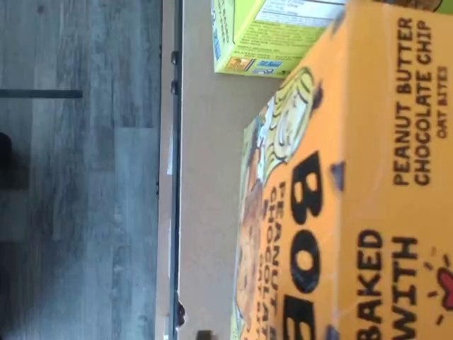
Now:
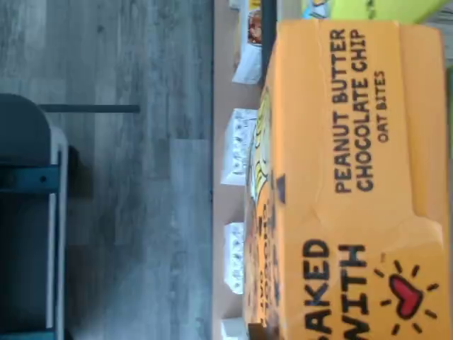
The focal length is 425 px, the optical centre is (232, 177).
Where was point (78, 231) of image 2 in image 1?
[12, 225]
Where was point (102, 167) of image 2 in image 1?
[40, 156]
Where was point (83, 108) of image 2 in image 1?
[20, 93]
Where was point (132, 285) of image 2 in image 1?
[70, 282]
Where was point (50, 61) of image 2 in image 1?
out of view
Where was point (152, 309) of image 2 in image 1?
[92, 308]
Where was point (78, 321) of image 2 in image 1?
[11, 321]
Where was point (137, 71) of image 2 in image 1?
[80, 54]
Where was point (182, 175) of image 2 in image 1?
[128, 165]
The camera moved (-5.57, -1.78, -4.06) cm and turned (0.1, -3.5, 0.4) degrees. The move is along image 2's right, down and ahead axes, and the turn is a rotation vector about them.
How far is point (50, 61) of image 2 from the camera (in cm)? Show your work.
Same point in image 1: out of view, so can't triangulate
Depth ≈ 101.2 cm
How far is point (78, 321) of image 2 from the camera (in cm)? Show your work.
Same point in image 1: (11, 321)
Lens distortion: small
Without the rotation = (11, 321) rotated by (-0.1, 3.5, -0.4) degrees = (44, 319)
Parallax in x = 44 - 78 = -34 px
Pixels from centre = 44 - 232 = -188 px
Depth = (focal length * move right - pixels from centre * move ahead) / parallax = (425 * (-5.57) - (-188) * (-4.06)) / (-34) = (-2367.25 - 763.28) / (-34) = -3130.53 / (-34) = 92.1 cm
